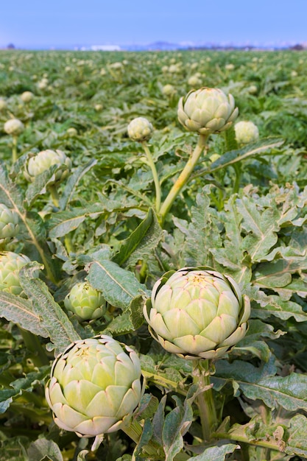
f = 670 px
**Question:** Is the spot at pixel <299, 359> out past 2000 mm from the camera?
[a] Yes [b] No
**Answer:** [b]

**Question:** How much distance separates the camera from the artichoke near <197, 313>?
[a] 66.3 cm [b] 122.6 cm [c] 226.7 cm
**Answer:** [a]

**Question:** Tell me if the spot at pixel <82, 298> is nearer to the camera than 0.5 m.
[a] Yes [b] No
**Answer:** [b]

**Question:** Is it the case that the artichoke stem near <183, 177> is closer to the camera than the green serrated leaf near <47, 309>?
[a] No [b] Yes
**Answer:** [a]

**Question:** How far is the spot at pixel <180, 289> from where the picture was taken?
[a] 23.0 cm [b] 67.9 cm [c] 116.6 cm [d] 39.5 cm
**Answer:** [b]

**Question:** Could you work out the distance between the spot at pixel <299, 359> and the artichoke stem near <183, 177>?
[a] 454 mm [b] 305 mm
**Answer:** [b]

